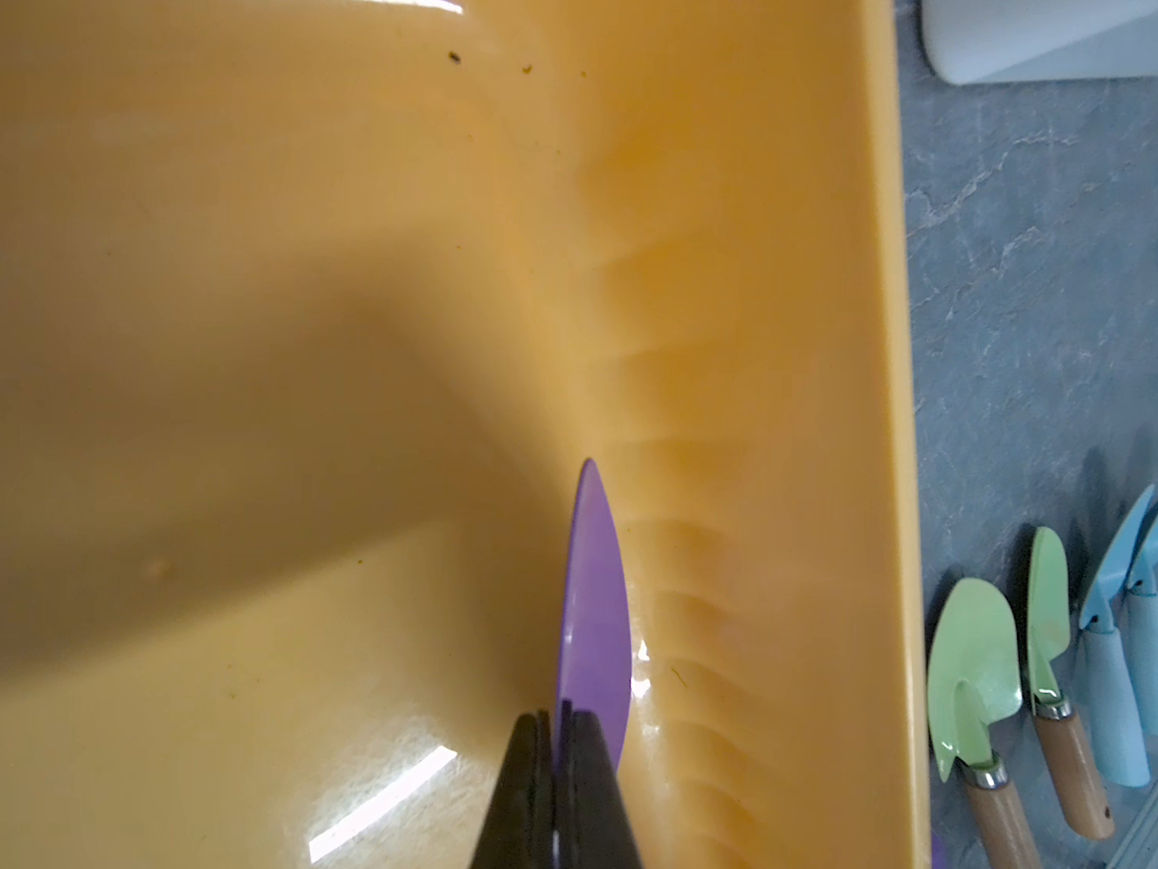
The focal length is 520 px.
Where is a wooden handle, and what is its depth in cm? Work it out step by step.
Position in the image: (1065, 744)
Endpoints: (1056, 719), (1096, 840)
Size in the image = √((1096 − 1056)² + (840 − 719)²) = 127 px
Real size ≈ 7.8 cm
Distance from the camera = focal length × real size ÷ size in the image = 520 × 7.8 ÷ 127 = 31.9 cm
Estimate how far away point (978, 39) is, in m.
0.184
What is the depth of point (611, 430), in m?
0.143
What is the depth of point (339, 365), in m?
0.110
